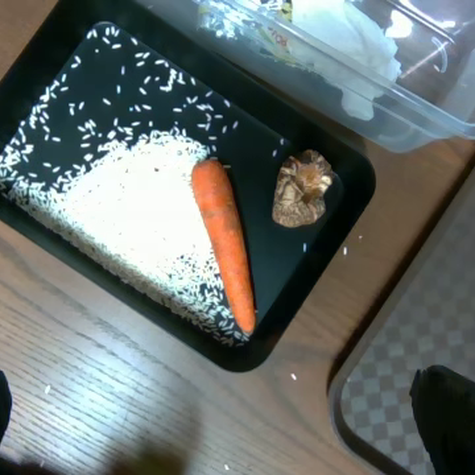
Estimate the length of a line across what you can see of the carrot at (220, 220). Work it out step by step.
Physical span ~ 13.6 cm
Opposite edges: (204, 161), (252, 331)
Apparent span = sqrt((252 - 204)**2 + (331 - 161)**2) = 177 px
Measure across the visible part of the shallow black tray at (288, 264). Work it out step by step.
Physical span ~ 28.1 cm
Opposite edges: (9, 70), (318, 278)
Apparent span = sqrt((318 - 9)**2 + (278 - 70)**2) = 372 px
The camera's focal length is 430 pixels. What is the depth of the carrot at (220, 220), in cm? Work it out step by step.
Depth = focal length * physical span / apparent span = 430 * 13.6 / 177 = 33.0 cm
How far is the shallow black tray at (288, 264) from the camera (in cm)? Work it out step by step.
Depth = focal length * physical span / apparent span = 430 * 28.1 / 372 = 32.5 cm
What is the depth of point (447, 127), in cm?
26.3
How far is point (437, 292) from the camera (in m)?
0.349
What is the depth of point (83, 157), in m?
0.348
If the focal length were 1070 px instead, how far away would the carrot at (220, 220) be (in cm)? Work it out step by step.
Depth = focal length * physical span / apparent span = 1070 * 13.6 / 177 = 82.2 cm
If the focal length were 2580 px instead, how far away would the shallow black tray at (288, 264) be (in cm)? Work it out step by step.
Depth = focal length * physical span / apparent span = 2580 * 28.1 / 372 = 194.9 cm
